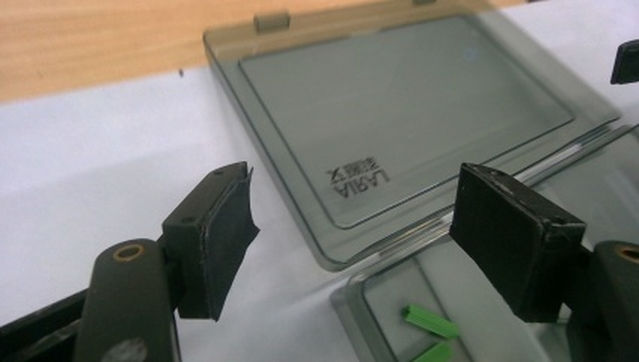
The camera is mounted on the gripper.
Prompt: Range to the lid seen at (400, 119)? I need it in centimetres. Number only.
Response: 18.8

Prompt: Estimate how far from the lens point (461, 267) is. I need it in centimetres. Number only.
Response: 16.1

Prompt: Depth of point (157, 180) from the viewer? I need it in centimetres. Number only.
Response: 14.0

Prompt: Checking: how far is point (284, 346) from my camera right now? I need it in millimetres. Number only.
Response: 129

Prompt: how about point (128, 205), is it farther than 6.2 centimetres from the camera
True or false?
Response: True.

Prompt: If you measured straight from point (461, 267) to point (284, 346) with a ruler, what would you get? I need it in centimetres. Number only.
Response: 9.3

